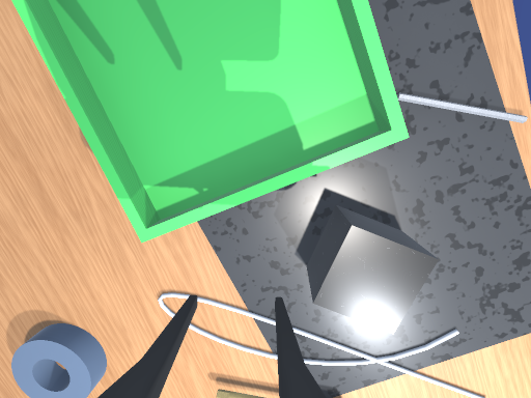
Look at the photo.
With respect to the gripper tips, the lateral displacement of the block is 3 inches to the right.
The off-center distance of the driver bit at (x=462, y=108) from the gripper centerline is 5 inches to the right.
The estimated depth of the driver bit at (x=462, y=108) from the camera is 6 inches.
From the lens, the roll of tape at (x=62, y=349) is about 8 inches away.
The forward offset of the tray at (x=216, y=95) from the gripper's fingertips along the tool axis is 4 inches.
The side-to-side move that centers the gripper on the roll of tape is 6 inches to the left.
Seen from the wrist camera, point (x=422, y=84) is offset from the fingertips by 4 inches to the right.
